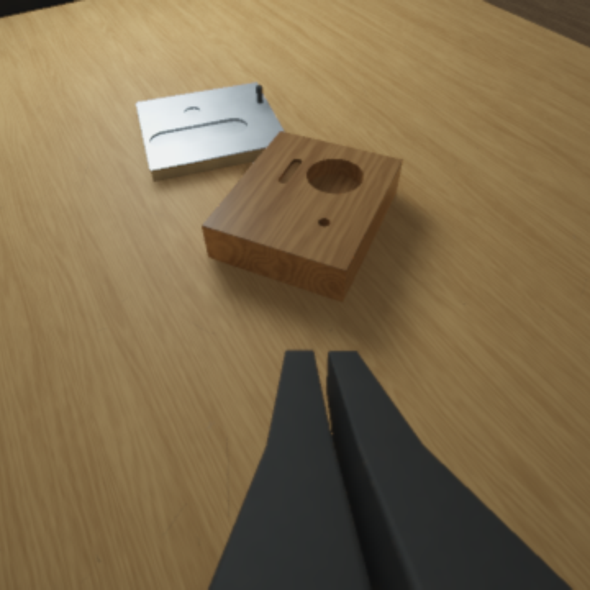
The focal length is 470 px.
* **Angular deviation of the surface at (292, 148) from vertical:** 90 degrees
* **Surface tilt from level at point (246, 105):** 1 degree
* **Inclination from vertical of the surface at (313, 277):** 0 degrees
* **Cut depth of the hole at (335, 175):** 18 mm
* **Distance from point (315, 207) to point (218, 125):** 207 mm
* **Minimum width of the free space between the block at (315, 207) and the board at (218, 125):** 11 mm
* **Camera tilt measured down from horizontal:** 51 degrees
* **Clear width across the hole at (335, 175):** 52 mm
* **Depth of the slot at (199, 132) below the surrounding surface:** 5 mm
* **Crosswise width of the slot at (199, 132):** 34 mm
